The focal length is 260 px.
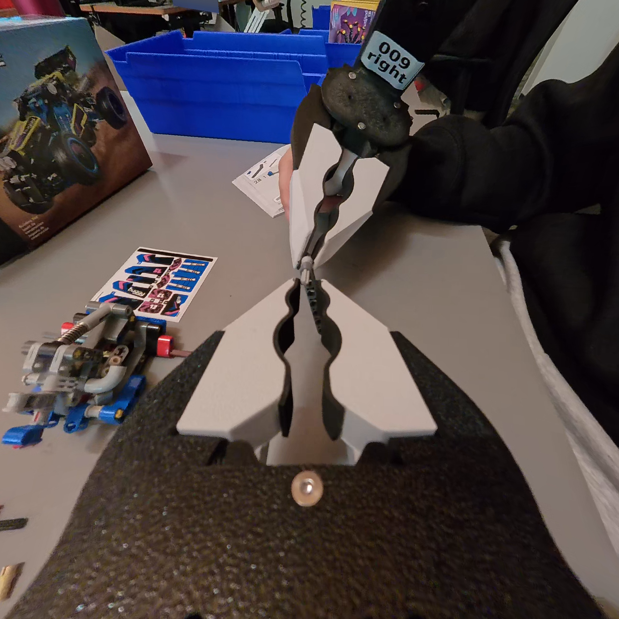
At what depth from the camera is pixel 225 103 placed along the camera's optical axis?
38.9 cm

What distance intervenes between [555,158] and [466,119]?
0.327 feet

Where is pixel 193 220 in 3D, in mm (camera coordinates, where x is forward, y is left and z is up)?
(296, 132, 102)

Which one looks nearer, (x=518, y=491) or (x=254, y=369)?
(x=518, y=491)

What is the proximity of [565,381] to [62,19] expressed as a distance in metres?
0.567

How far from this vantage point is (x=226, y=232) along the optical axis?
0.283 meters

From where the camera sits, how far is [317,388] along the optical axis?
0.178 meters

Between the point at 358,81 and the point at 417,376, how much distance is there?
22.3cm

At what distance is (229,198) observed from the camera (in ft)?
1.066

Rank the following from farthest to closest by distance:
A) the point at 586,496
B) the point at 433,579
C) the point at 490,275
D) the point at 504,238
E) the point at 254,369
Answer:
the point at 504,238
the point at 490,275
the point at 586,496
the point at 254,369
the point at 433,579

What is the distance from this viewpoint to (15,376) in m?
0.181

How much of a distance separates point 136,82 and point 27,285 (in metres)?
0.352

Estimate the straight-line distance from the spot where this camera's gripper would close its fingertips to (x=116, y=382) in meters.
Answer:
0.123

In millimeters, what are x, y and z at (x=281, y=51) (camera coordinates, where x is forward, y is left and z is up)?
(480, 51, 478)

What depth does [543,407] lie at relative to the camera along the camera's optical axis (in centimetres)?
17.0

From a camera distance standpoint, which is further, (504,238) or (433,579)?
(504,238)

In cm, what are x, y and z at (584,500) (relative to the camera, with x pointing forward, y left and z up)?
(14.0, -14.9, -10.3)

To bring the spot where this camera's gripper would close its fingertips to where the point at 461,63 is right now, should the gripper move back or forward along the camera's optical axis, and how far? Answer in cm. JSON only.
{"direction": "forward", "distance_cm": 64.1}

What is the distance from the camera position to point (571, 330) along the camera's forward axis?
220 millimetres

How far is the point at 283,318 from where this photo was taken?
10.3 cm

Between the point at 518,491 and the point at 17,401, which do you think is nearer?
the point at 518,491

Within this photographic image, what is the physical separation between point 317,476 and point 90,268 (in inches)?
11.67

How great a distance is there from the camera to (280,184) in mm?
223

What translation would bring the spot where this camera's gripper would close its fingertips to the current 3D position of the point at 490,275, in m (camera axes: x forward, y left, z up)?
(0.092, -0.171, 0.018)

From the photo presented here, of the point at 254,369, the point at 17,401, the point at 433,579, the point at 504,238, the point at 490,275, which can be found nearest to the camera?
the point at 433,579

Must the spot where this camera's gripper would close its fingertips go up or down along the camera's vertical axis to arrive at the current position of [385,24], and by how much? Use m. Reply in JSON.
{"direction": "up", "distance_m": 0.162}

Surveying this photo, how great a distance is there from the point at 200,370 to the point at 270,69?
0.430 m
